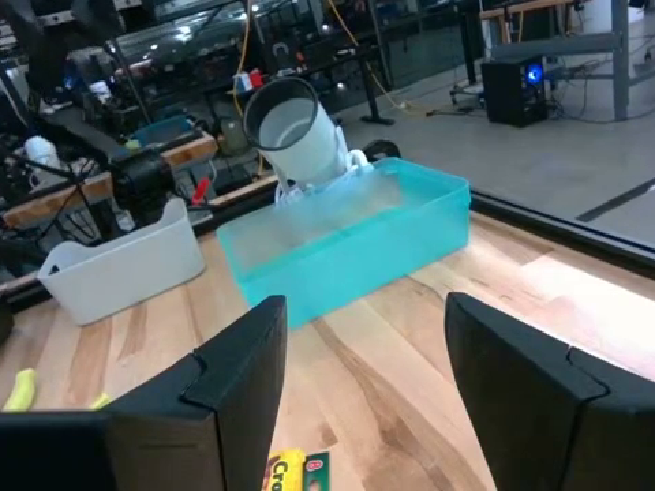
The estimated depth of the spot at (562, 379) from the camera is 66 mm.
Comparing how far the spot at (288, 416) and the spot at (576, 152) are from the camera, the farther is the spot at (576, 152).
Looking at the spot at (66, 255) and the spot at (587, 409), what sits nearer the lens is the spot at (587, 409).
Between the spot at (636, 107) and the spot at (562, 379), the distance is 3701 mm.
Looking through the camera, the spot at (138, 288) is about 578 mm away.
